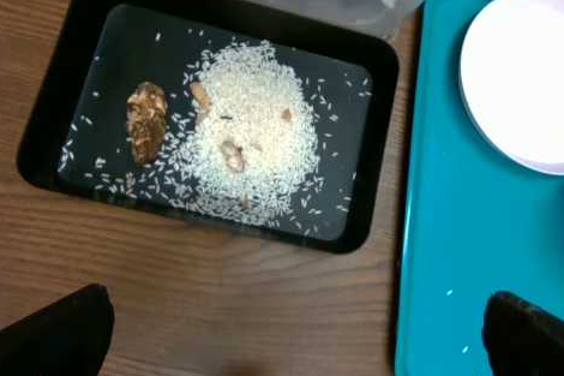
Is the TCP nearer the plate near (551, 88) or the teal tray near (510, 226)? The teal tray
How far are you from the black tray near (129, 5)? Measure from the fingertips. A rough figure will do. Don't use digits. Thirty-four centimetres
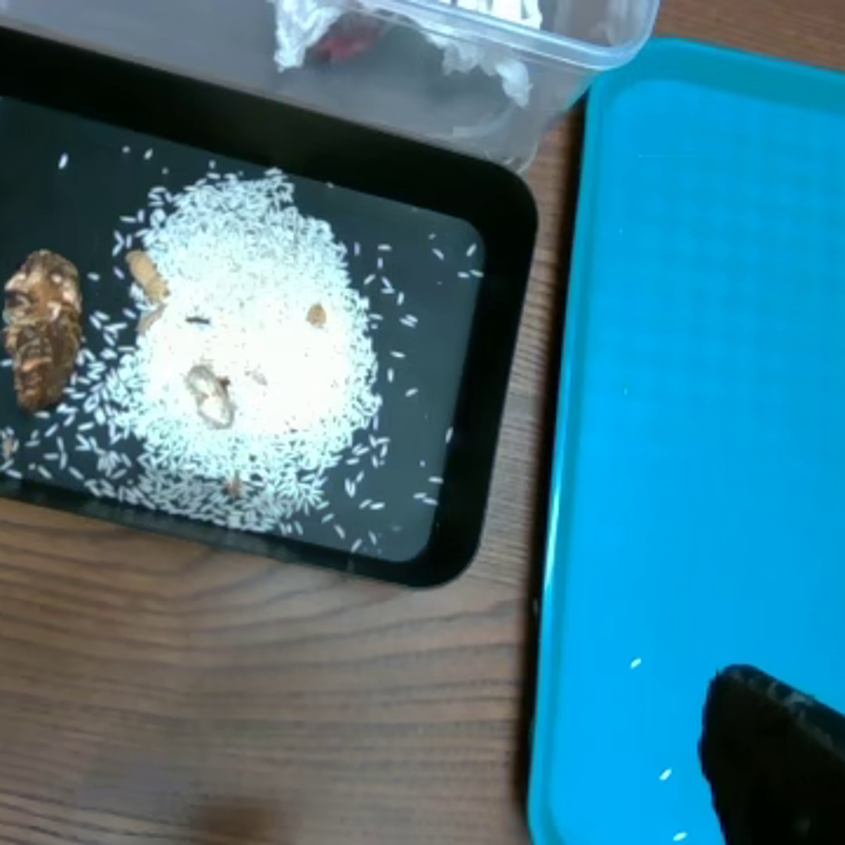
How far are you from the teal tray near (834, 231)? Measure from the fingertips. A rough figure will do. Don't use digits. Forty-two centimetres
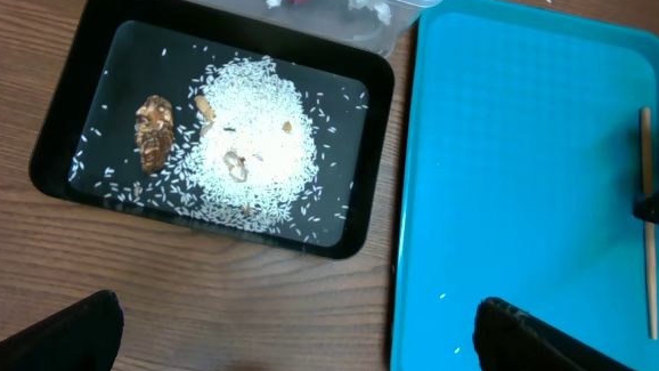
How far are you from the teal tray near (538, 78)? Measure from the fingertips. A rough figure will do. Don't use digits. Forty-two centimetres
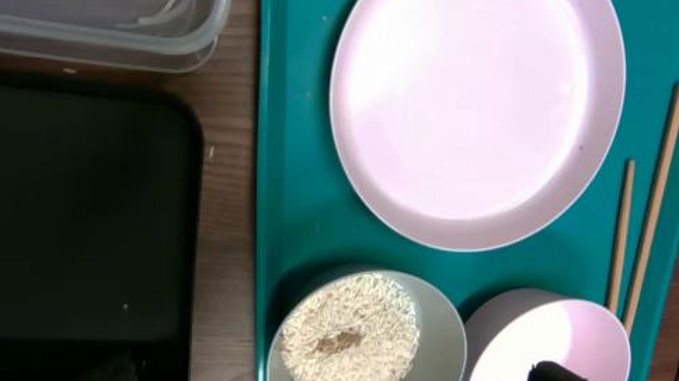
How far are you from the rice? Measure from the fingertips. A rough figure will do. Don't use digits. Twenty centimetres
